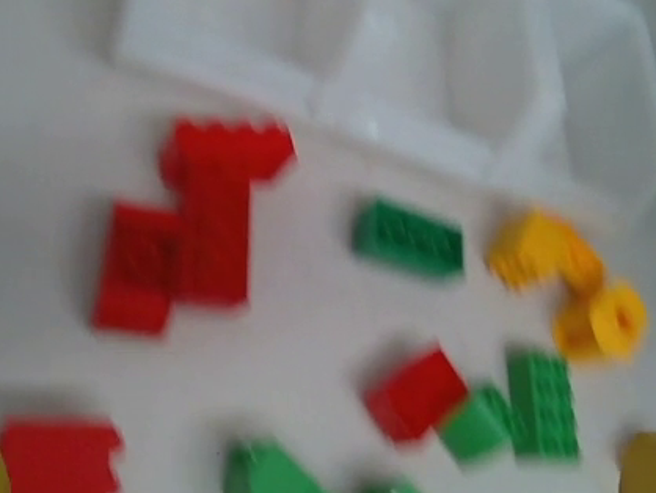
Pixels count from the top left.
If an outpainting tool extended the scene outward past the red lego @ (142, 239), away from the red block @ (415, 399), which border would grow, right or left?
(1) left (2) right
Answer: 1
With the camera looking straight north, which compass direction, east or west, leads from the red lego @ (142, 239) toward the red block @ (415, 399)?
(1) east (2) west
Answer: 1
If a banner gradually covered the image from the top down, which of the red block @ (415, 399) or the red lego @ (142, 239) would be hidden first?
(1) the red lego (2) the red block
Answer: 1
